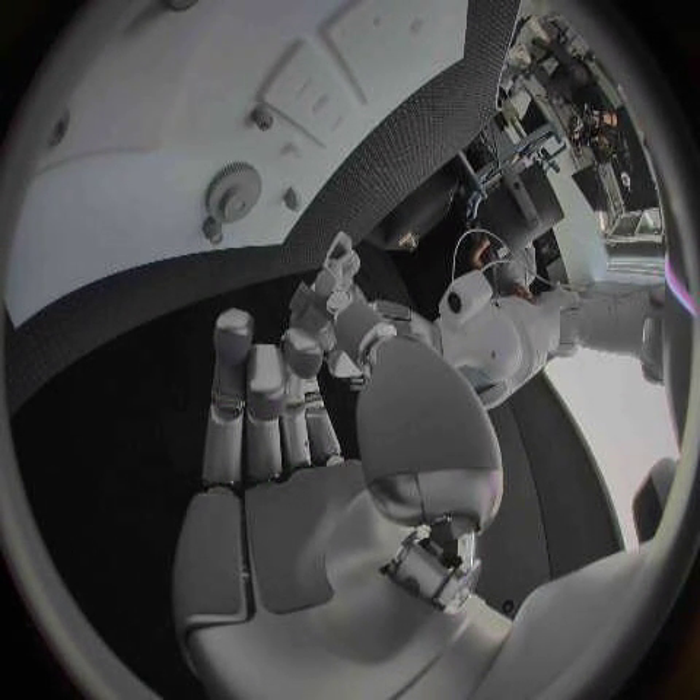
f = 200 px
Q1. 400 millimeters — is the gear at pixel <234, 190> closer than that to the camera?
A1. yes

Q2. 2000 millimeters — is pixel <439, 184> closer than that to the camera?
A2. yes

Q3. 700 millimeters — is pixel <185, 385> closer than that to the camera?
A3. yes

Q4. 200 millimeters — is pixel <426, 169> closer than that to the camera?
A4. no

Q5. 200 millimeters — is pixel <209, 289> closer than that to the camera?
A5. no

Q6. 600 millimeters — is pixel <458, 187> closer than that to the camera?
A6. no

